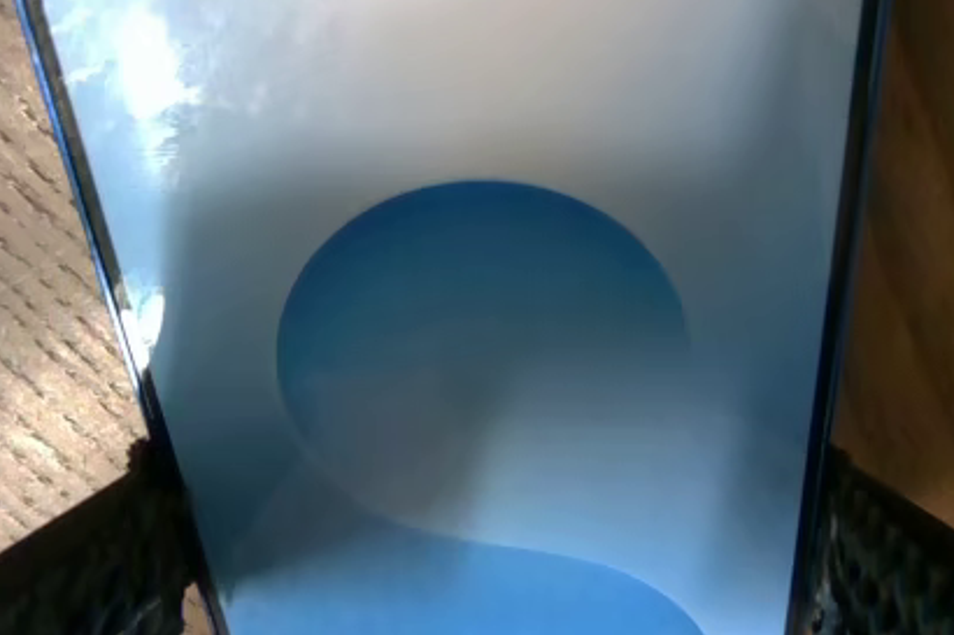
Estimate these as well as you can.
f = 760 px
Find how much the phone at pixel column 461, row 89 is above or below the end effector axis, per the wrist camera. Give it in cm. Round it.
5 cm up.
